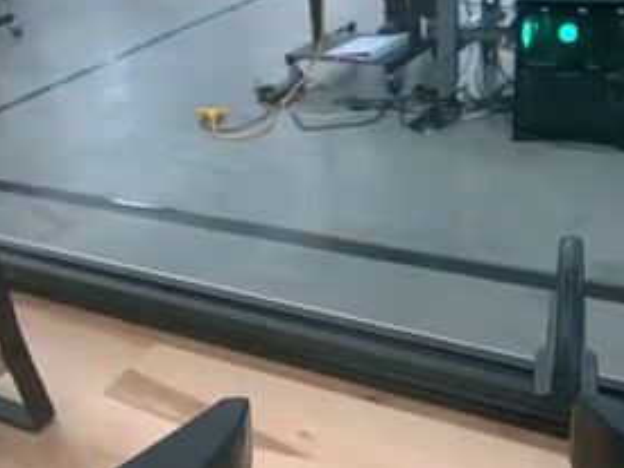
**Which of these is closer to the viewer: the spot at pixel (392, 116) or the spot at pixel (451, 347)?**
The spot at pixel (451, 347)

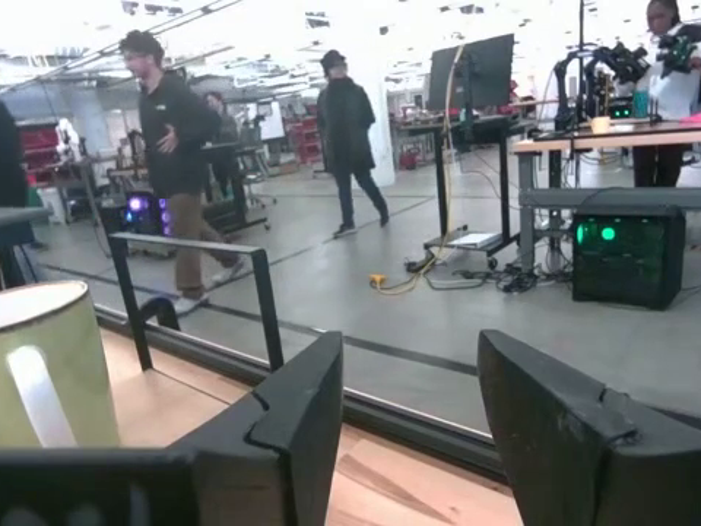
**Which of these is closer to the viewer: the spot at pixel (9, 37) or the spot at pixel (514, 268)?**
The spot at pixel (514, 268)

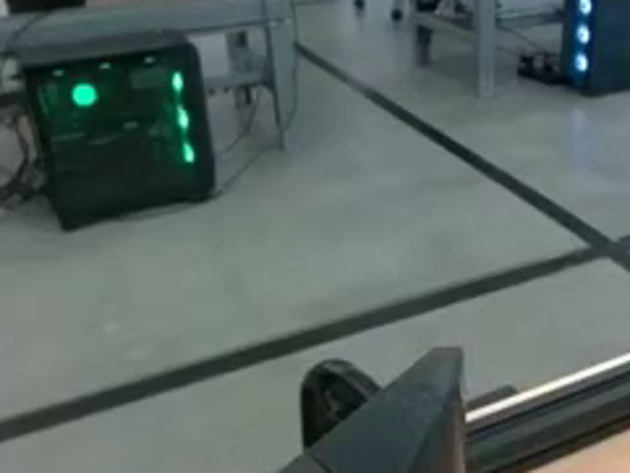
**Which of these is closer to the viewer: the spot at pixel (597, 199) or the spot at pixel (516, 458)?**
The spot at pixel (516, 458)

